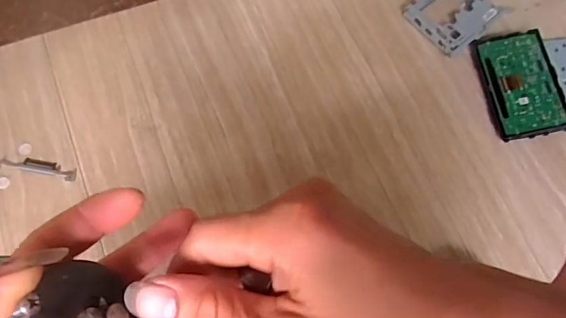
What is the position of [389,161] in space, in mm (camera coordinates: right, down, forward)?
(183, 6, 766)

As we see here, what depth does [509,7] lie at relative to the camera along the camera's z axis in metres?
0.836

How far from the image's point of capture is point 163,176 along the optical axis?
751 mm

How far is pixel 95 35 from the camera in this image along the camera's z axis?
85.3 centimetres

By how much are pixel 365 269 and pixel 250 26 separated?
765mm

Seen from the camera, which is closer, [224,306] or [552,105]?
[224,306]

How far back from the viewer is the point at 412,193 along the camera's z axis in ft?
2.432

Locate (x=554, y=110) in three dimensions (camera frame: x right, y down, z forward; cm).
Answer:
(44.8, -7.8, 74.6)

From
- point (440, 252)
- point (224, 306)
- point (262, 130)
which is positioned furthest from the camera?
point (262, 130)

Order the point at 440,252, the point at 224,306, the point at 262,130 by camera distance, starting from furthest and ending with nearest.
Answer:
the point at 262,130, the point at 440,252, the point at 224,306

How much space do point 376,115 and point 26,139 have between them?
61.8 centimetres

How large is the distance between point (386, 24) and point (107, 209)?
2.525 feet

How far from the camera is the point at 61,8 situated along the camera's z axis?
0.880 m

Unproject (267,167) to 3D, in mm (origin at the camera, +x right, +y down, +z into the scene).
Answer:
(-27, 15, 762)

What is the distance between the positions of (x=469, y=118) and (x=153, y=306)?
74.3cm

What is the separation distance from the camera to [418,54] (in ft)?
2.731

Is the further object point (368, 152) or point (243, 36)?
point (243, 36)

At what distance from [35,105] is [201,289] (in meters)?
0.767

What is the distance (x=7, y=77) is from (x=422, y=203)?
77.2cm

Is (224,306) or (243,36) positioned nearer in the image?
(224,306)

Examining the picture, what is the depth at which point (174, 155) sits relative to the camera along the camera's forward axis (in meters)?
0.764

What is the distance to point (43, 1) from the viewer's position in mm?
883

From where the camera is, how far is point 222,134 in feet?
2.554
